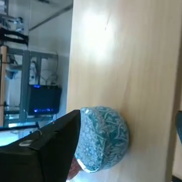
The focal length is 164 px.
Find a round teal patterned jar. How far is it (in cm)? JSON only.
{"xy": [101, 137], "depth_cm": 13.4}
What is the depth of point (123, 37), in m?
0.171
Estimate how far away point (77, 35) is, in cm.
25.2
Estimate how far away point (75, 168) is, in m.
0.222
